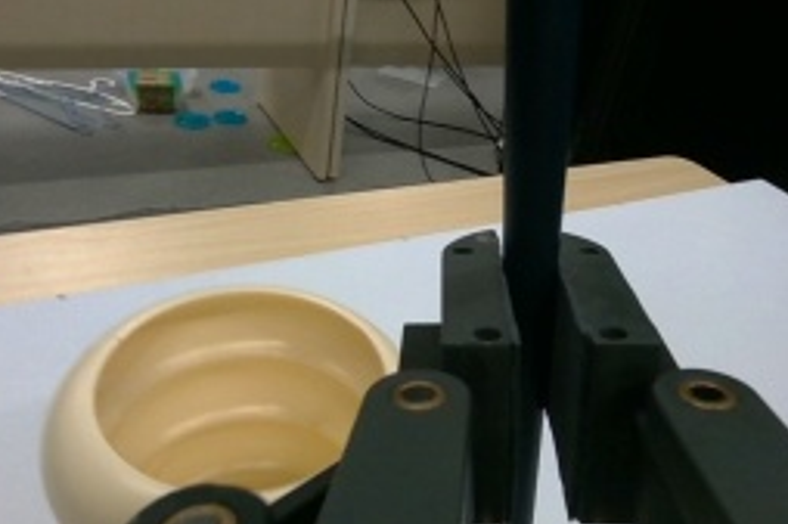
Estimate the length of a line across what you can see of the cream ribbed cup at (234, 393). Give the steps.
Real span ≈ 9.5 cm
Opposite edges: (45, 476), (377, 331)
Span in pixels = √((377 - 45)² + (476 - 331)²) = 362 px
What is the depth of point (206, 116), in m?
2.080
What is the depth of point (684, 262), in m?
0.494
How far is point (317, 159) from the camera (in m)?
1.870
